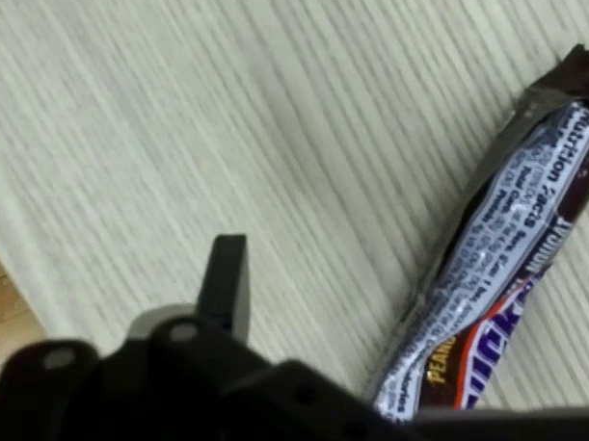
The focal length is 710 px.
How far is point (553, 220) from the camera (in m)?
0.177
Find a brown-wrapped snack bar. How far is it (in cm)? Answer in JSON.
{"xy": [502, 245], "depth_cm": 18.2}
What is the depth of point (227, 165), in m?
0.211
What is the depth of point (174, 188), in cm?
21.3
